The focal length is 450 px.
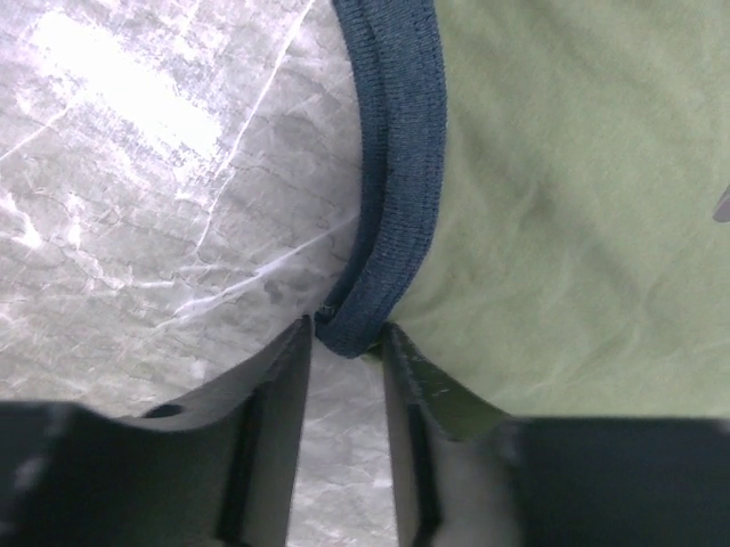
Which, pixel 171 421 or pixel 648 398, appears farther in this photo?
pixel 648 398

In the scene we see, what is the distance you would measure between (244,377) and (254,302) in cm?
5.5

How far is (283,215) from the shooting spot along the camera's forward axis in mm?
133

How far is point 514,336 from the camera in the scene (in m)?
0.166

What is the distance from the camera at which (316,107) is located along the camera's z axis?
12.1cm

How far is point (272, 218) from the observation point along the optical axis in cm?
13.3

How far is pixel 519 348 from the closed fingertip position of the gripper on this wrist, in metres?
0.069

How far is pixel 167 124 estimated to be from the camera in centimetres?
11.8

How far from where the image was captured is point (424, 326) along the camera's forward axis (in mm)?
158

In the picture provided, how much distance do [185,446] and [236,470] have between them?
20mm

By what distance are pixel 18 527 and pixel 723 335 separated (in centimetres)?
22.8

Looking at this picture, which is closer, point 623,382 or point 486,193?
point 486,193

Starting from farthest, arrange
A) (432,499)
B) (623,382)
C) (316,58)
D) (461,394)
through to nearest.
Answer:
(623,382), (316,58), (461,394), (432,499)

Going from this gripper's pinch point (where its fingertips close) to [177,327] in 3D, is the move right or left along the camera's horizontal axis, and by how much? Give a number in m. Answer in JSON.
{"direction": "left", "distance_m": 0.055}

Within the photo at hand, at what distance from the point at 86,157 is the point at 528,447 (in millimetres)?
130

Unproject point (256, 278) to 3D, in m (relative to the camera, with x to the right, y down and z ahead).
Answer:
(-0.034, 0.001, 0.142)

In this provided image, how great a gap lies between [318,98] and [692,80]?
0.358 ft

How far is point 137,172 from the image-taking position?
12.2 centimetres

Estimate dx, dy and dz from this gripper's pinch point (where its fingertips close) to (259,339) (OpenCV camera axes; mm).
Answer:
(-30, 4, 4)

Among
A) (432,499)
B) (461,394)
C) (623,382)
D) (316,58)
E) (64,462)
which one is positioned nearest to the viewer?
(64,462)

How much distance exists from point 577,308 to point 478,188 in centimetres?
6.4

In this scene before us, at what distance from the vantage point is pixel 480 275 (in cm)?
15.1

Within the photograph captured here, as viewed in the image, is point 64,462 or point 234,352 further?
point 234,352

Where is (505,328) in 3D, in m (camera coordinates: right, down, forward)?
(0.052, 0.019, 0.164)

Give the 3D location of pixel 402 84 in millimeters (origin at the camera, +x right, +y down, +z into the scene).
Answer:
(10, -50, 116)

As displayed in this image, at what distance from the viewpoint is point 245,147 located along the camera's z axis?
123 millimetres

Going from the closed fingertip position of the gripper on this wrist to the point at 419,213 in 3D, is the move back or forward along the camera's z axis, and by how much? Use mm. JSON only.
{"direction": "back", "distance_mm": 19}
